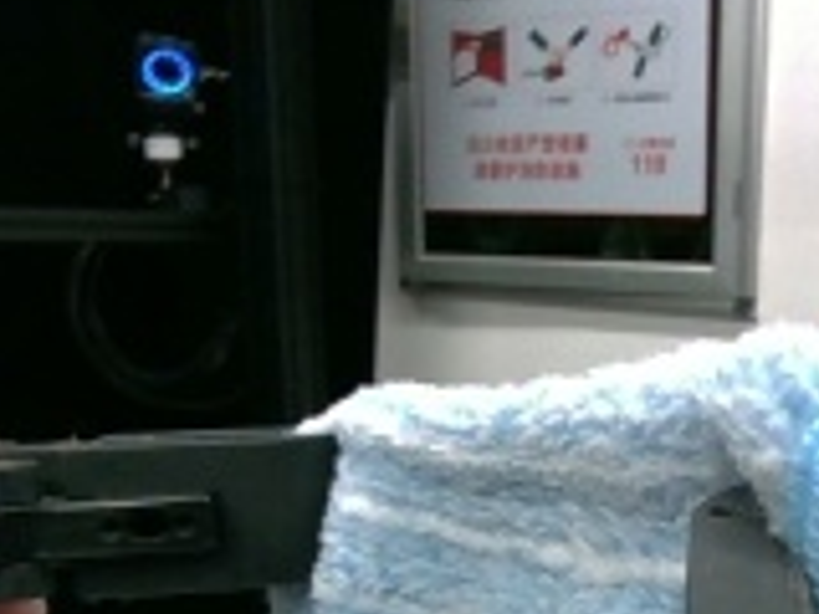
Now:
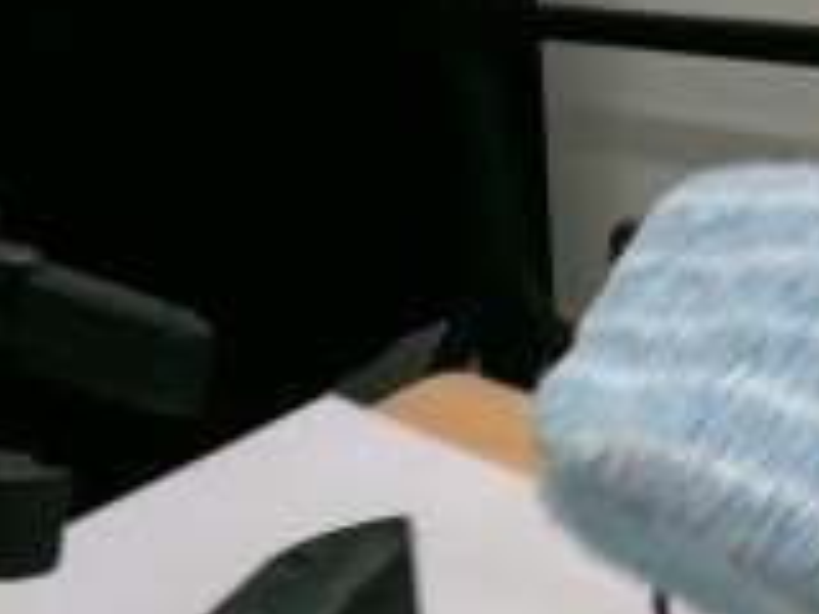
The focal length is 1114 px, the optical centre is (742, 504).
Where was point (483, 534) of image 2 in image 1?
out of view
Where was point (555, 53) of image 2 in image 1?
hidden
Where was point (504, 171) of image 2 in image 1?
hidden
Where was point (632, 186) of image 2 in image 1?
hidden
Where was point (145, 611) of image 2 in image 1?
out of view
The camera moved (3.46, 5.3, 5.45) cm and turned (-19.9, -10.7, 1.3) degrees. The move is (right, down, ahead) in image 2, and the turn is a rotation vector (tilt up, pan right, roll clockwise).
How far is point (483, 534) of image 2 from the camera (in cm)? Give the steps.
Match in image 1: out of view, so can't triangulate
Depth ≈ 60.6 cm
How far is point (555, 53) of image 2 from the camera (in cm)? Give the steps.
Match in image 1: hidden, so can't triangulate
Depth ≈ 182.6 cm
